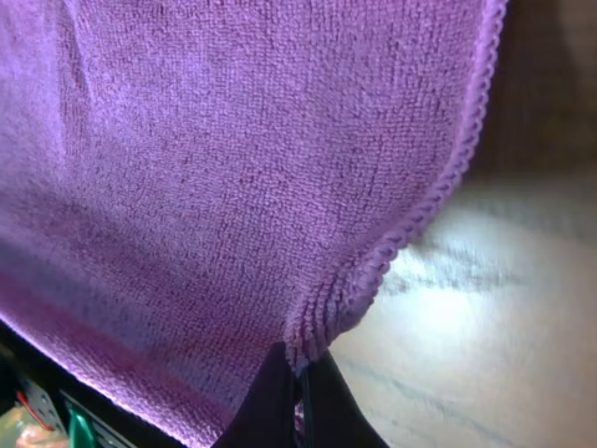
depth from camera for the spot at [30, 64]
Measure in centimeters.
18.4
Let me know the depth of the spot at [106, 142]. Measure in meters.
0.169
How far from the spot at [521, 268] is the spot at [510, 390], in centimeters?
4.3
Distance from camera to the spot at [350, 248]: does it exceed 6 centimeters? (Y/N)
Y
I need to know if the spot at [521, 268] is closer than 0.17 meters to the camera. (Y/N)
Y
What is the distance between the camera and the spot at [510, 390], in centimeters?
12.4
